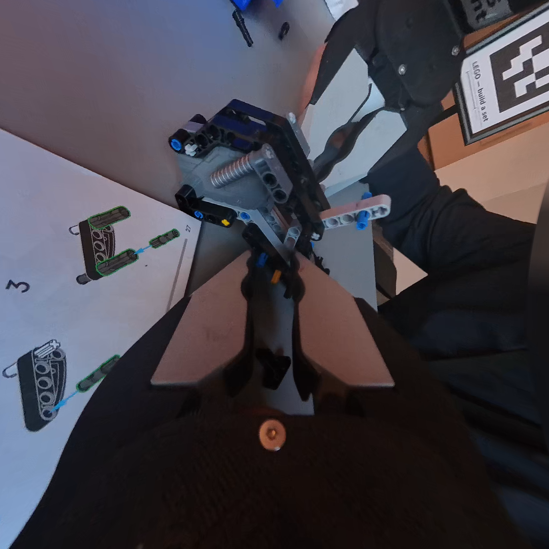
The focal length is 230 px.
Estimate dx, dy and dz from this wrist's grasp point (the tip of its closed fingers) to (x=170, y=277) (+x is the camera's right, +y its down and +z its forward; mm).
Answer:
(-52, 16, -35)

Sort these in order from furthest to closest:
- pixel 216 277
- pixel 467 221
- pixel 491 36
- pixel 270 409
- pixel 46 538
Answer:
pixel 491 36
pixel 467 221
pixel 270 409
pixel 216 277
pixel 46 538

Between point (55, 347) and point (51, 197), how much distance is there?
58mm

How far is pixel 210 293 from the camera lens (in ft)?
0.316

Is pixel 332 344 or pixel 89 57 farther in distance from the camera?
pixel 89 57

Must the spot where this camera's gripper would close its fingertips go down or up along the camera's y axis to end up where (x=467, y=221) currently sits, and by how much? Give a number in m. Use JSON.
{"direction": "up", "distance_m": 0.062}

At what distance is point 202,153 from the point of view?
105mm

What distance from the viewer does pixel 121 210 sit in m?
0.108

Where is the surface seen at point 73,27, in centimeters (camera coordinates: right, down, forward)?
(-9.6, -11.8, 11.0)

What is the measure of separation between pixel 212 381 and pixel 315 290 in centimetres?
5.3

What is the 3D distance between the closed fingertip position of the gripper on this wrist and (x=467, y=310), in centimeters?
28.7

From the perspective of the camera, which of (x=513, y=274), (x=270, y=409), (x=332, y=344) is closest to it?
(x=332, y=344)

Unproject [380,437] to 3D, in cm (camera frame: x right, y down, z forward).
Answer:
(2.3, 3.5, 5.0)

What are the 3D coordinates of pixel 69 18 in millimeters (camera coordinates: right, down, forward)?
(-98, -122, 110)

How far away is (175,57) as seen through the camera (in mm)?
147

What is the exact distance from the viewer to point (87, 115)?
0.107 metres

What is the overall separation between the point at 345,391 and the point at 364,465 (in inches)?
0.71

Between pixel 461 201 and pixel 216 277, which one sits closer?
pixel 216 277

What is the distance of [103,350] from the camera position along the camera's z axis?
9.3cm

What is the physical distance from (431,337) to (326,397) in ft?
1.046

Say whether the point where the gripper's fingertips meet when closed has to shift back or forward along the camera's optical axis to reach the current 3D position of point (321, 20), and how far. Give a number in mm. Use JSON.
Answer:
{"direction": "forward", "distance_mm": 190}

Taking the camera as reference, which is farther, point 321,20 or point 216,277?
point 321,20

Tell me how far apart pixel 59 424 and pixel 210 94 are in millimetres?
199

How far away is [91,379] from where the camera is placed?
89mm

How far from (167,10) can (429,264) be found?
16.75 inches

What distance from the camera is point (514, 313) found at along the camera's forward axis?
0.258 meters

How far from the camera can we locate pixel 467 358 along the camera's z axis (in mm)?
271
